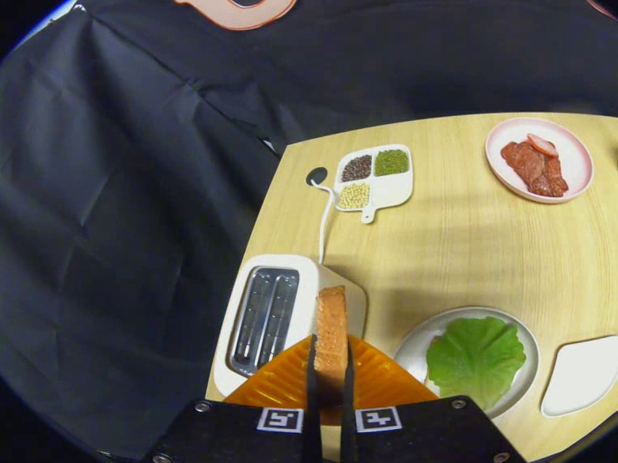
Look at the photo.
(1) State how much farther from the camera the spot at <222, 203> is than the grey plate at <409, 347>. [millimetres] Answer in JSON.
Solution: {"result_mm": 639}
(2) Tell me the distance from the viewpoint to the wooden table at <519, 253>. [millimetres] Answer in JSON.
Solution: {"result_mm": 292}
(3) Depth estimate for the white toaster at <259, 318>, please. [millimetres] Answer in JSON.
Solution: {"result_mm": 286}
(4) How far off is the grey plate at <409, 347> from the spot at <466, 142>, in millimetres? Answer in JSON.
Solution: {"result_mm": 433}
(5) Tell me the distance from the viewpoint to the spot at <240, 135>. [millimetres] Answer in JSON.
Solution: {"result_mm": 883}
